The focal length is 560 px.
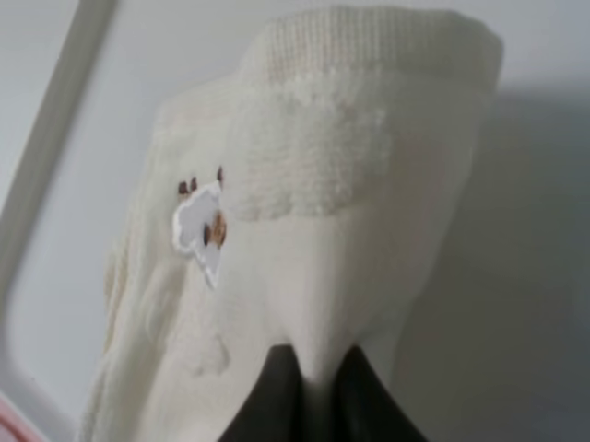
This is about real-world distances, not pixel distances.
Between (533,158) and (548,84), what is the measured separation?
0.072ft

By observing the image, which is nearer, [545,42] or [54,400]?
[545,42]

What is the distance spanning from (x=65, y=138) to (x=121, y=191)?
1.78 inches

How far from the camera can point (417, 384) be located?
7.06 inches

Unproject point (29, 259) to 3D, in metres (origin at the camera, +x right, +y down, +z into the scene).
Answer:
(-0.129, 0.017, 0.274)

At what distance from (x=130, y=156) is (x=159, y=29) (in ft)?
0.179

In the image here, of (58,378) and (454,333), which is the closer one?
(454,333)

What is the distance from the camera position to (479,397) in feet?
0.561

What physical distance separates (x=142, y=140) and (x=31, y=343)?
114 mm

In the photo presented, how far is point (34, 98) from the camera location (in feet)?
0.899

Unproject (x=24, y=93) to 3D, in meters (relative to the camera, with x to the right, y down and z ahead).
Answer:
(-0.134, -0.064, 0.279)

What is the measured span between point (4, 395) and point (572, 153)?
269mm

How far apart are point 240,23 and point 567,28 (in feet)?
0.383

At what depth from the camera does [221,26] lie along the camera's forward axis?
22.4 centimetres

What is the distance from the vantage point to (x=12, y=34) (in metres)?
0.283

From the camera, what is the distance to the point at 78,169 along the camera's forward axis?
0.259m

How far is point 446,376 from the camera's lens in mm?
176

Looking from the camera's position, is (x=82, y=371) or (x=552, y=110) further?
(x=82, y=371)

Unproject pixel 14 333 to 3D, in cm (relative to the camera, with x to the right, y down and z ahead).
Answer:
(-13.8, 5.3, 27.6)

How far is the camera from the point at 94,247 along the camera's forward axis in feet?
0.828

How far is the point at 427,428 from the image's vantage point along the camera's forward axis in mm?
176
